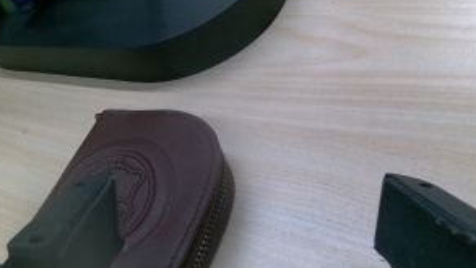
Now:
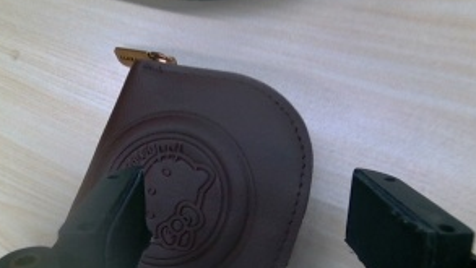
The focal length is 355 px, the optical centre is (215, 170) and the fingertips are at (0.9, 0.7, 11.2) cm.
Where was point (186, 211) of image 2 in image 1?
[120, 205]
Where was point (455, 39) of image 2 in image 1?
[340, 84]
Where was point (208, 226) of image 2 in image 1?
[135, 215]
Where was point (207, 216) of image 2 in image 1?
[135, 207]
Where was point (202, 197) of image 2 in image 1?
[133, 193]
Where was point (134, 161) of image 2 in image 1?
[86, 174]
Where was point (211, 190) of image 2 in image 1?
[141, 188]
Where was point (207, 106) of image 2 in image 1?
[147, 131]
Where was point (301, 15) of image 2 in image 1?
[231, 82]
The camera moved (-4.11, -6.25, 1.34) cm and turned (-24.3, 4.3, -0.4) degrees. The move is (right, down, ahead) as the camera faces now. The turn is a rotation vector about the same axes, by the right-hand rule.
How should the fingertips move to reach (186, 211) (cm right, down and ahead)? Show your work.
Same point in image 1: (120, 205)
Lens distortion: small
Corrected for the turn = (120, 205) rotated by (24.3, -4.3, 0.4) degrees = (85, 48)
Shift in y = 48 - 211 = -163 px
Pixels from centre = 48 - 170 = -122 px
Depth = (focal length * move down - pixels from centre * move ahead) / shift = (355 * (-6.25) - (-122) * 1.34) / (-163) = (-2218.75 - (-163.48)) / (-163) = -2055.27 / (-163) = 12.6 cm
Right of the camera = (x - centre x) * depth / focal length = (186 - 215) * 12.6 / 355 = -1.0 cm
Down from the camera = (y - centre y) * depth / focal length = (211 - 170) * 12.6 / 355 = 1.5 cm
From the fingertips = (right, down, depth) - fingertips = (-1.0, 1.5, 12.6) - (0.9, 0.7, 11.2) = (-1.9, 0.8, 1.4) cm
If I closed now, would that point be between the fingertips? maybe
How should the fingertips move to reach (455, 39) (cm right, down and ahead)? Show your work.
Same point in image 1: (340, 84)
Lens distortion: small
Corrected for the turn = (340, 84) rotated by (24.3, -4.3, 0.4) degrees = (336, -100)
Shift in y = -100 - 39 = -139 px
Pixels from centre = -100 - 170 = -270 px
Depth = (focal length * move down - pixels from centre * move ahead) / shift = (355 * (-6.25) - (-270) * 1.34) / (-139) = (-2218.75 - (-361.8)) / (-139) = -1856.95 / (-139) = 13.4 cm
Right of the camera: about 9.2 cm
Down from the camera: about -5.0 cm
From the fingertips = (right, down, depth) - fingertips = (9.2, -5.0, 13.4) - (0.9, 0.7, 11.2) = (8.3, -5.7, 2.2) cm
If I closed now, would that point be between the fingertips? no
